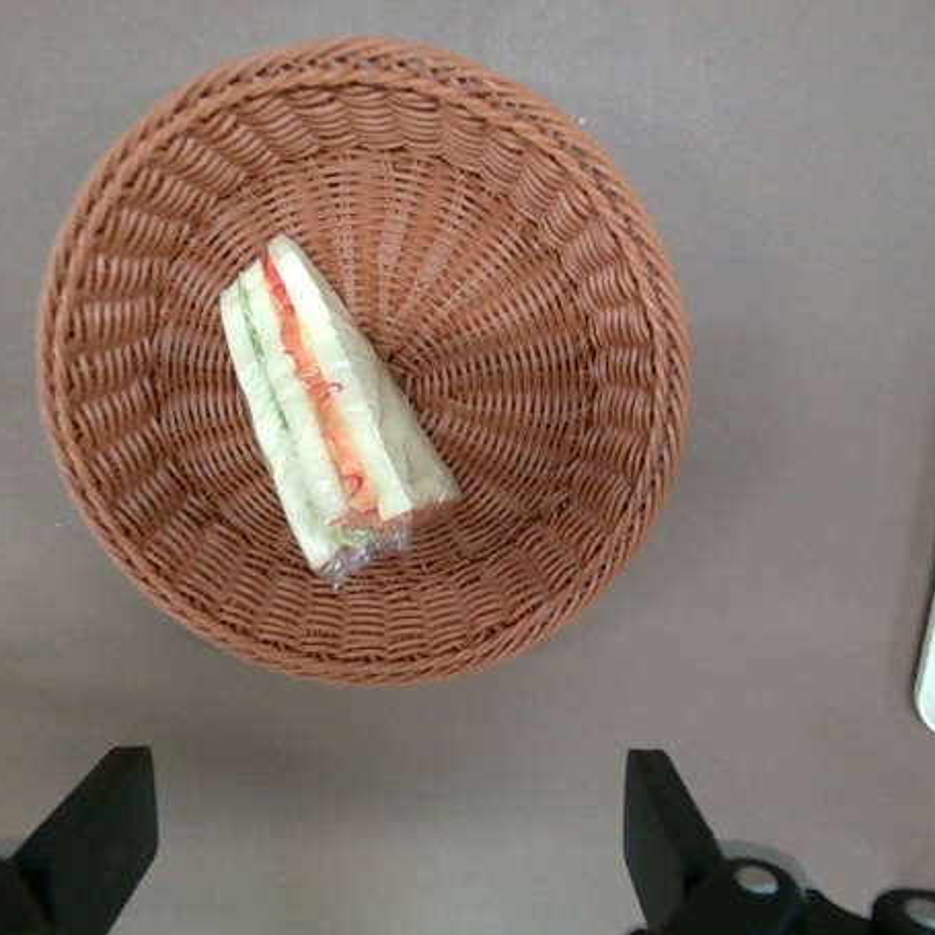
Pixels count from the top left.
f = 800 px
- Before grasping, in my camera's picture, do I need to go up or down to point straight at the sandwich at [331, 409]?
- up
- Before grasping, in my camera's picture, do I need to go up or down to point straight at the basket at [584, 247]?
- up
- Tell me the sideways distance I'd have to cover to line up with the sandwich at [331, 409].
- 1.4 inches left
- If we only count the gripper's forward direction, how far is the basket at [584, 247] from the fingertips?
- 8.5 inches
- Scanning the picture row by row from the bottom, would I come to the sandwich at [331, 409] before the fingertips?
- no
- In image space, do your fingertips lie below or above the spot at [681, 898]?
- above
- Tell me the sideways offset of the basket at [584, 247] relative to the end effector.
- 2.8 inches right
